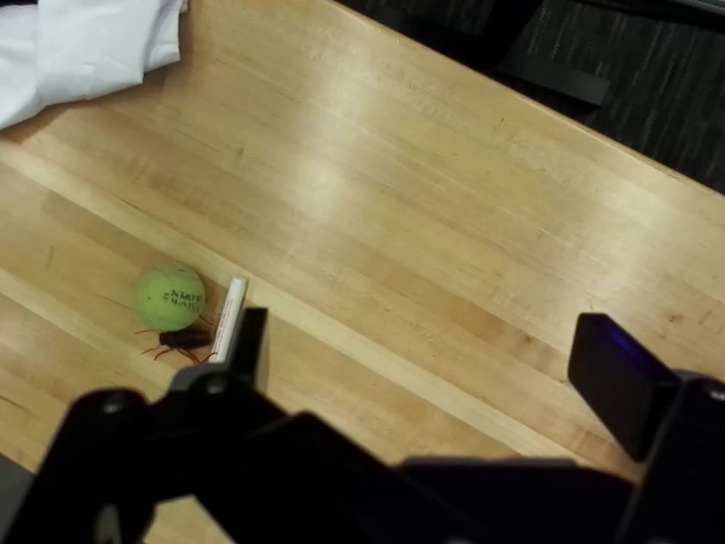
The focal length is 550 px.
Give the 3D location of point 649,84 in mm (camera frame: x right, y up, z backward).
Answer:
(687, 451, -1386)

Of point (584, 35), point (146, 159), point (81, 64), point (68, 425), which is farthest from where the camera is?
point (584, 35)

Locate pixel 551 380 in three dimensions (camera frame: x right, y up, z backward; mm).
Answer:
(174, -101, -527)

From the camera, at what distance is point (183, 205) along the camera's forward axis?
0.536 meters

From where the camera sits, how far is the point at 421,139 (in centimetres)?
50.5

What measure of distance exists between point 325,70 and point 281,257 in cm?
17.8

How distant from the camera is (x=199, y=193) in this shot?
0.533 meters

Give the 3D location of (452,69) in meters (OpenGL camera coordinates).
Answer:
(0.079, 0.179, -0.495)

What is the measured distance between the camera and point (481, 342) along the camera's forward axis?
1.731 feet

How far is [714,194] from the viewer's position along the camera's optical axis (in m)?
0.491

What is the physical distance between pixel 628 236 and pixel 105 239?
0.497m

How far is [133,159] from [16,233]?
156mm

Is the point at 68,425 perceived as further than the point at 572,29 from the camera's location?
No

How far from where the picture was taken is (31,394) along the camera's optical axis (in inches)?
23.09

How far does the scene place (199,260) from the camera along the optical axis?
0.543m

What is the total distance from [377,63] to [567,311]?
0.282 metres

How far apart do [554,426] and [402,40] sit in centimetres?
38.1

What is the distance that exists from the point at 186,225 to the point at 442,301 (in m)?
0.261

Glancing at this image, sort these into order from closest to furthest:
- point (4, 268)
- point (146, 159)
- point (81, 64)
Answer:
point (81, 64)
point (146, 159)
point (4, 268)

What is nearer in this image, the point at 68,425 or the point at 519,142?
the point at 68,425

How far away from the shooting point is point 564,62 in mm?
1392

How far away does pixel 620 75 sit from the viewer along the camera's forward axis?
54.60 inches

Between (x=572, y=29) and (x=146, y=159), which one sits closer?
(x=146, y=159)
